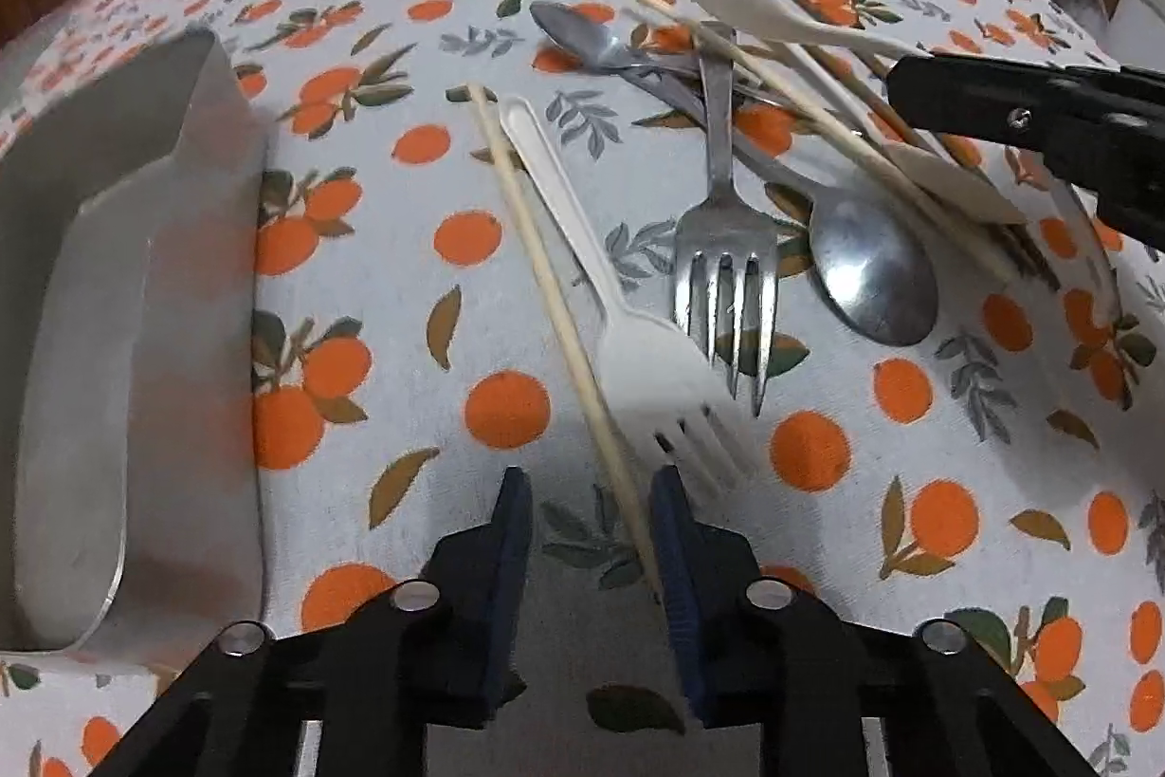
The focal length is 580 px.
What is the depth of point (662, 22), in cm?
23.0
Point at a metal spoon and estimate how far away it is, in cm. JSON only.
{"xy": [875, 270], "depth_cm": 15.7}
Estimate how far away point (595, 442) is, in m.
0.140
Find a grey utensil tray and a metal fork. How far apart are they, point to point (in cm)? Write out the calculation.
Grey utensil tray: at (96, 364), depth ≈ 14.9 cm
Metal fork: at (722, 231), depth ≈ 14.7 cm
Difference in the image plane ≈ 21.1 cm
Depth difference = 14.9 - 14.7 = 0.2 cm
Distance = sqrt(difference in the image plane^2 + depth difference^2) = sqrt(21.1^2 + 0.2^2) = 21.1 cm
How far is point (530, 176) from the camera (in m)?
0.183
